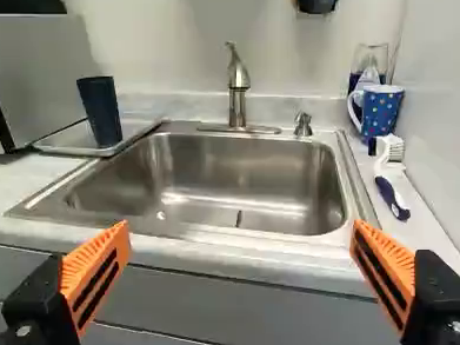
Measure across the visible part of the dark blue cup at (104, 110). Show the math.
Real span: about 7.4 cm
Edge pixels: (87, 113), (117, 108)
Span in the image = sqrt((117 - 87)^2 + (113 - 108)^2) = 30 px
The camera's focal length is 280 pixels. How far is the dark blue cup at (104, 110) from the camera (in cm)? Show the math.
Depth = focal length * real span / span in the image = 280 * 7.4 / 30 = 69.1 cm
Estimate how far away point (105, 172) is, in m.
0.669
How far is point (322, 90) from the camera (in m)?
0.870
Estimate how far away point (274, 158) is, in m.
0.812
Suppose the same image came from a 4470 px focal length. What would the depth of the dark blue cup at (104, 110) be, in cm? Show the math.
Depth = focal length * real span / span in the image = 4470 * 7.4 / 30 = 1102.6 cm
